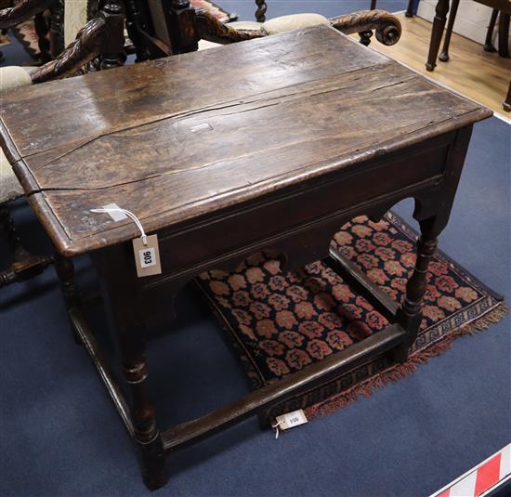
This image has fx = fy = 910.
How far away from the viewer does the table apron at x=300, y=215 sit? Roughly is fine. Answer: Estimated at 1.8 m.
Where along the depth axis is the white paper label tag at x=147, y=256, counting from the camera? Roughly is fine. Answer: The white paper label tag at x=147, y=256 sits about 1.7 m away.
narrower than 0.1 m, the white paper label tag at x=147, y=256? Answer: Yes
Which is nearer to us in this shot, the wooden stretcher rail at x=282, y=389 or the turned table leg at x=132, y=354? Answer: The turned table leg is the nearer one.
